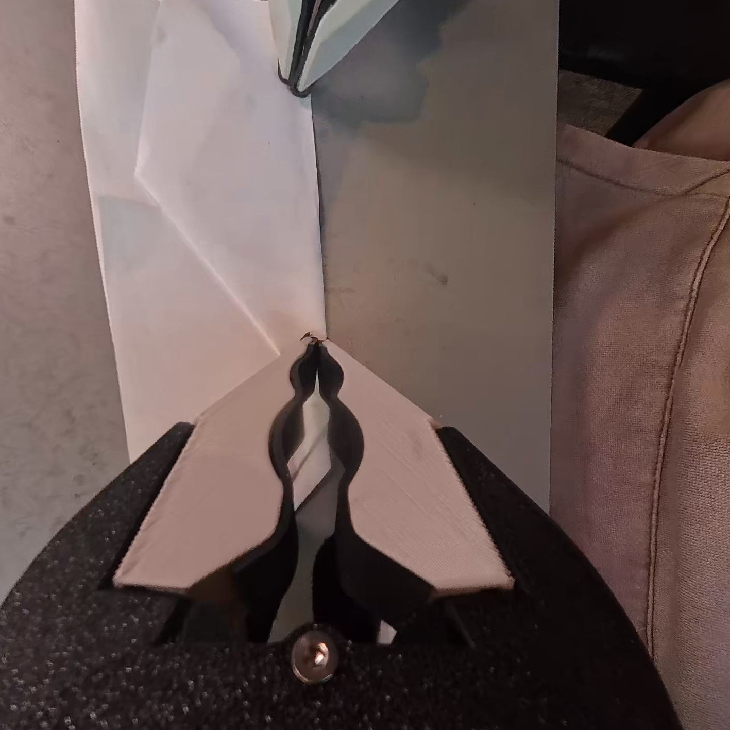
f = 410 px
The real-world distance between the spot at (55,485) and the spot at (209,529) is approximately 9.3cm.
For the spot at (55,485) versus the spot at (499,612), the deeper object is the spot at (55,485).
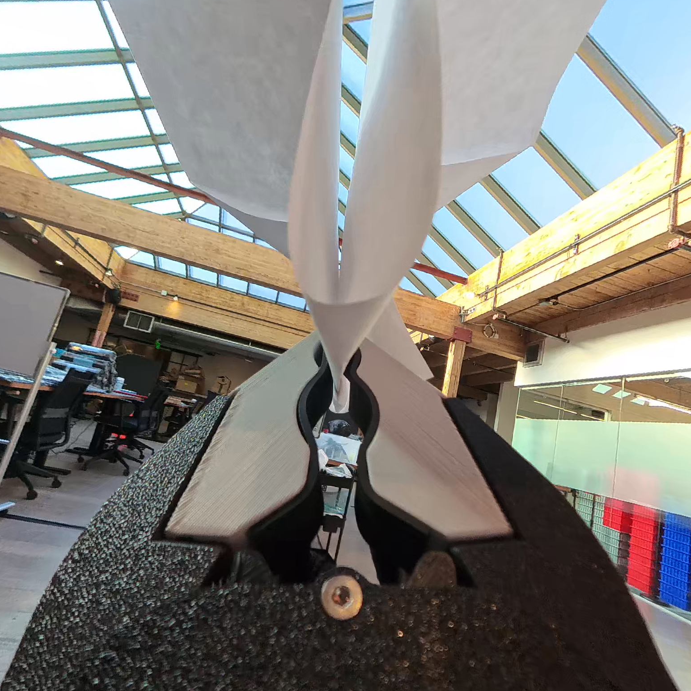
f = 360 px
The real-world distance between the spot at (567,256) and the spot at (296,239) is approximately 485.5cm.
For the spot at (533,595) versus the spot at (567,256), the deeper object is the spot at (567,256).
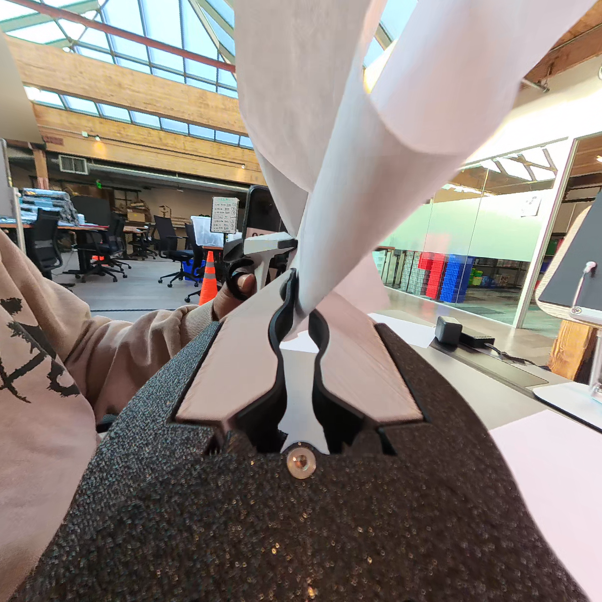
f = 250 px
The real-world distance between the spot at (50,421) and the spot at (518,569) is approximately 31.8cm.
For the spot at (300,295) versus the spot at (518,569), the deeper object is the spot at (300,295).
